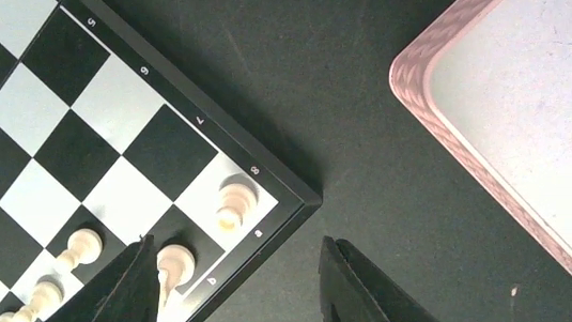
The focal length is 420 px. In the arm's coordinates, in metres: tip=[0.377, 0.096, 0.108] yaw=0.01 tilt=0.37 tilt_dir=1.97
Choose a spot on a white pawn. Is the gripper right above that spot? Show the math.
White pawn: pixel (84, 244)
Spot straight below the gripper: (265, 176)
Offset right in the picture ≈ -0.081 m
Offset up in the picture ≈ -0.033 m
Picture right, in the arm's axes = (cos(yaw), sin(yaw)) = (cos(0.01), sin(0.01)) = (1.000, 0.010)
Picture up, in the arm's axes = (-sin(yaw), cos(yaw)) = (-0.010, 1.000)
Move = offset right × picture right + offset up × picture up = -0.081 × (1.000, 0.010) + (-0.033) × (-0.010, 1.000) = (-0.081, -0.034) m
New position = tip + move = (0.377, 0.096) + (-0.081, -0.034) = (0.296, 0.062) m
Distance to move = √((-0.081)² + (-0.034)²) = 0.088 m
Lined up (within 0.02 m)? 0.088 ≥ 0.02, so no
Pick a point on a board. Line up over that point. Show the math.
Board: pixel (42, 125)
Spot straight below the gripper: (265, 176)
Offset right in the picture ≈ -0.102 m
Offset up in the picture ≈ 0.020 m
Picture right, in the arm's axes = (cos(yaw), sin(yaw)) = (cos(0.01), sin(0.01)) = (1.000, 0.010)
Picture up, in the arm's axes = (-sin(yaw), cos(yaw)) = (-0.010, 1.000)
Move = offset right × picture right + offset up × picture up = -0.102 × (1.000, 0.010) + 0.020 × (-0.010, 1.000) = (-0.102, 0.019) m
New position = tip + move = (0.377, 0.096) + (-0.102, 0.019) = (0.275, 0.115) m
Distance to move = √((-0.102)² + 0.019²) = 0.104 m
Lined up already (within 0.02 m)? 0.104 ≥ 0.02, so no
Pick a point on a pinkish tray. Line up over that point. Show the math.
Pinkish tray: pixel (483, 78)
Spot straight below the gripper: (265, 176)
Offset right in the picture ≈ 0.086 m
Offset up in the picture ≈ 0.040 m
Picture right, in the arm's axes = (cos(yaw), sin(yaw)) = (cos(0.01), sin(0.01)) = (1.000, 0.010)
Picture up, in the arm's axes = (-sin(yaw), cos(yaw)) = (-0.010, 1.000)
Move = offset right × picture right + offset up × picture up = 0.086 × (1.000, 0.010) + 0.040 × (-0.010, 1.000) = (0.086, 0.041) m
New position = tip + move = (0.377, 0.096) + (0.086, 0.041) = (0.463, 0.137) m
Distance to move = √(0.086² + 0.041²) = 0.095 m
Lined up already (within 0.02 m)? 0.095 ≥ 0.02, so no
